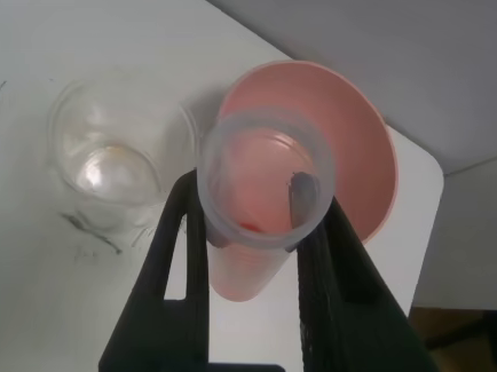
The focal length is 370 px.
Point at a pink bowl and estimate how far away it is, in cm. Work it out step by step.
Pixel: (296, 86)
Opposite edges: (252, 71), (394, 194)
Size in the image = sqrt((394 - 252)^2 + (194 - 71)^2) = 188 px
True size ≈ 14.4 cm
Distance = focal length * true size / size in the image = 370 * 14.4 / 188 = 28.3 cm
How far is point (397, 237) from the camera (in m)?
0.371
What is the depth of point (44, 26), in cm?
30.8
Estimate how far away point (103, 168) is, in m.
0.293
